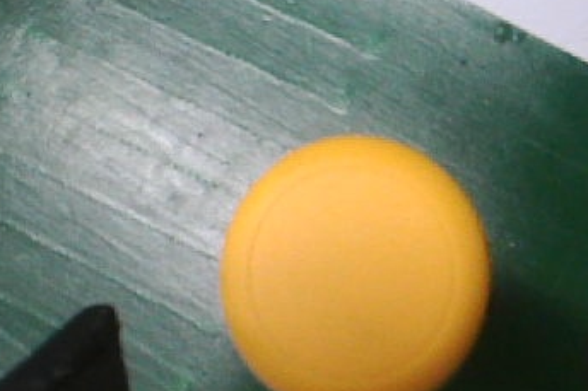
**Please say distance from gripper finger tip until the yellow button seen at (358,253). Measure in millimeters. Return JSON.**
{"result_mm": 15}

